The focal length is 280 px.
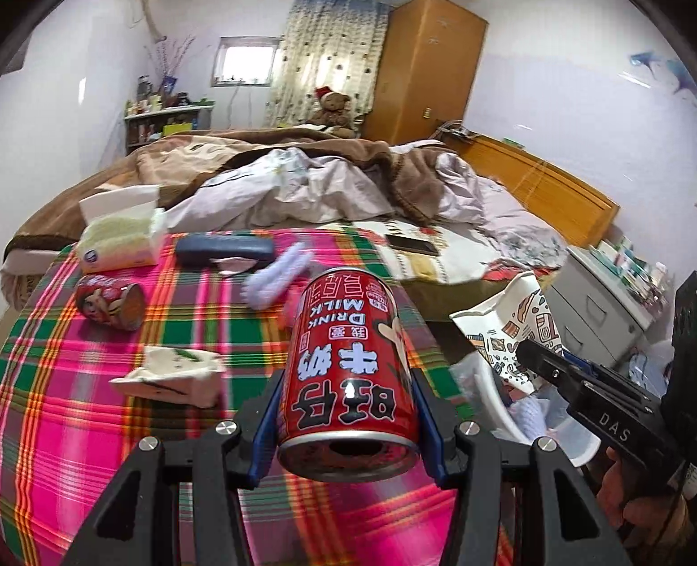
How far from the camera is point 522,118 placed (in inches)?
49.92

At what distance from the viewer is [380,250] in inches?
27.82

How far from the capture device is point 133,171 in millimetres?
664

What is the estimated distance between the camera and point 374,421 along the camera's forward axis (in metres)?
0.069

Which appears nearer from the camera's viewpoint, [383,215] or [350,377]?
[350,377]

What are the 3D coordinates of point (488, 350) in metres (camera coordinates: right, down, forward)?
(0.095, 0.044, 0.167)

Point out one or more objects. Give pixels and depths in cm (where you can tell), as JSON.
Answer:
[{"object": "red milk can", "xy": [348, 376], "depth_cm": 8.0}, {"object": "plaid blanket", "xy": [104, 425]}]

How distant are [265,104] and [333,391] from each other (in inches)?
107.63

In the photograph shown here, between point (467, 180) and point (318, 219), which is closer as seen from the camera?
point (318, 219)

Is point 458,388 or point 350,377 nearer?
point 350,377

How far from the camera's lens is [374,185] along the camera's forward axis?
85.6cm

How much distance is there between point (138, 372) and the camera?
0.552 ft

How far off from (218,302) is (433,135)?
6.377 ft

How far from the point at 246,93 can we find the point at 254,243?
8.145ft

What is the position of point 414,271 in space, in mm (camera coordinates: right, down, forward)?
(166, -31, 681)

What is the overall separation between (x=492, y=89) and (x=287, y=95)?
169.9cm

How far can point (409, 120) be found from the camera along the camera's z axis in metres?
1.759

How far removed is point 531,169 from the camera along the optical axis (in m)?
1.185
